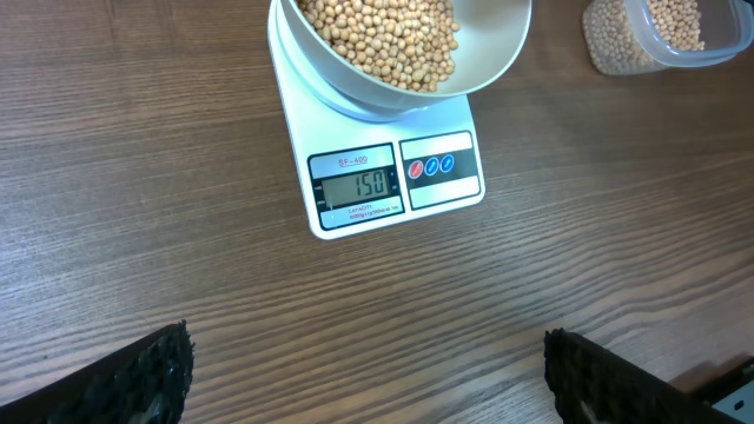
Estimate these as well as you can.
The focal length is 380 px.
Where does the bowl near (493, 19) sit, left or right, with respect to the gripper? right
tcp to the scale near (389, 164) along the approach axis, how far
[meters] 0.209 meters
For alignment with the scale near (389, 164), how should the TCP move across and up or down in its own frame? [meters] 0.008 meters right and 0.024 meters down
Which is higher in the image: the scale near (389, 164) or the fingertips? the scale near (389, 164)
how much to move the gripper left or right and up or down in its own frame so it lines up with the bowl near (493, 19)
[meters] 0.083 meters right and 0.077 meters up
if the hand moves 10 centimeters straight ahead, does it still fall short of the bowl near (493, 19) yes
